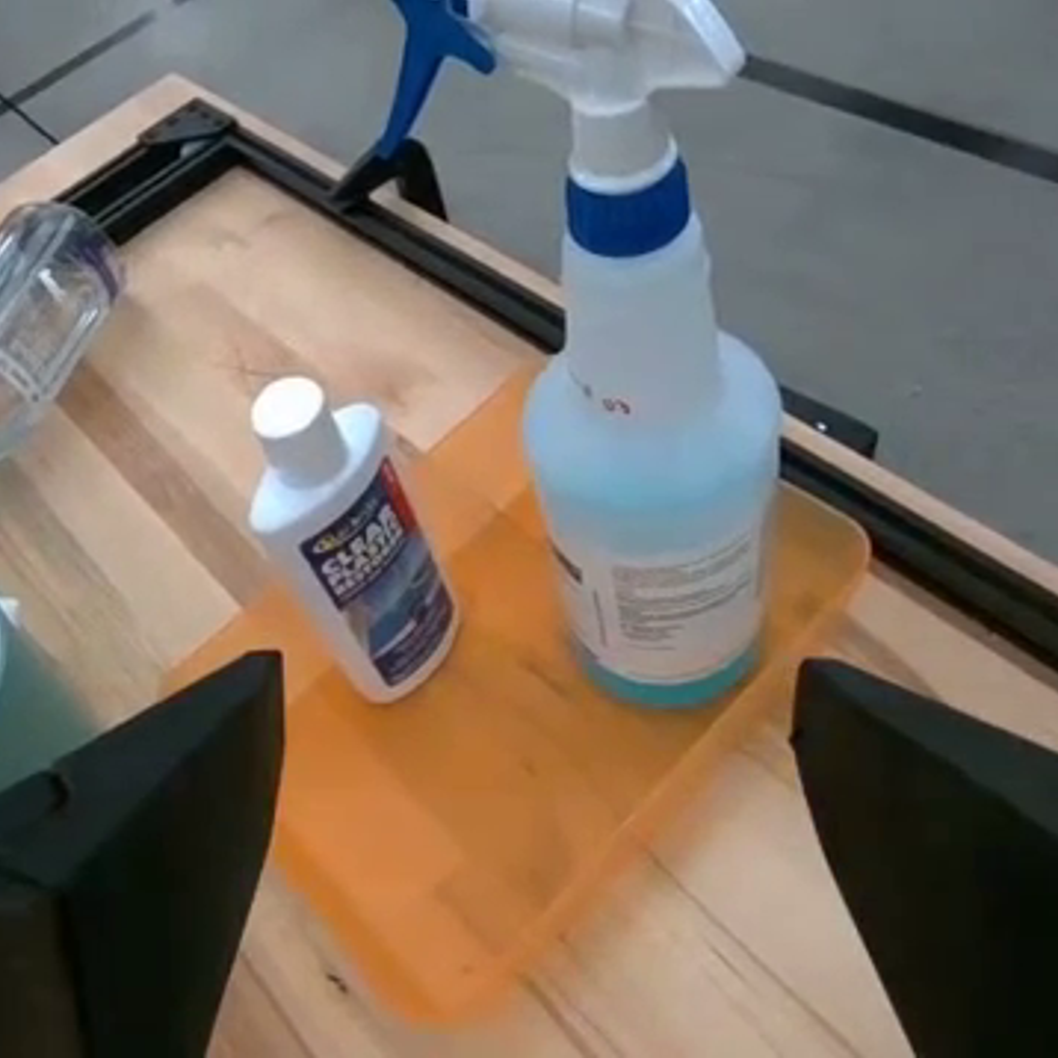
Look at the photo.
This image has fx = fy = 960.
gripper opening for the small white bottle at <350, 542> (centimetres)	6
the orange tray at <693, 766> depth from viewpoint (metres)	0.39
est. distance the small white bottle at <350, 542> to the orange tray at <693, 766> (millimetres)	166
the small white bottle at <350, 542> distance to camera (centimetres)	36
